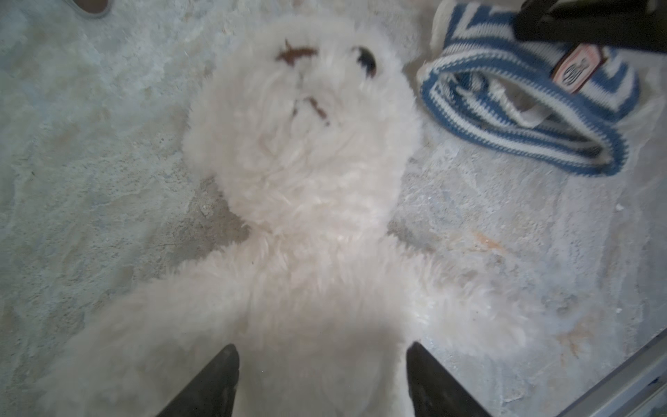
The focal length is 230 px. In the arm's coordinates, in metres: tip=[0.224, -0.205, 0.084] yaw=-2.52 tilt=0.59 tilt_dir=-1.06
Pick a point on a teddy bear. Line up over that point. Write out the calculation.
Teddy bear: pixel (302, 141)
Spot straight below the gripper: (311, 307)
Offset right in the image ≈ -0.007 m
Offset up in the image ≈ 0.083 m
Image right, in the arm's axes = (cos(yaw), sin(yaw)) = (cos(-2.52), sin(-2.52)) = (-0.813, -0.582)
Image up, in the arm's axes = (-sin(yaw), cos(yaw)) = (0.582, -0.813)
Move = offset right × image right + offset up × image up = -0.007 × (-0.813, -0.582) + 0.083 × (0.582, -0.813) = (0.054, -0.063) m
Goal = tip + move = (0.224, -0.205) + (0.054, -0.063) = (0.278, -0.268) m
Length of the move = √(0.054² + (-0.063)²) = 0.083 m
Lined up to begin with (within 0.02 m)? 0.083 ≥ 0.02, so no
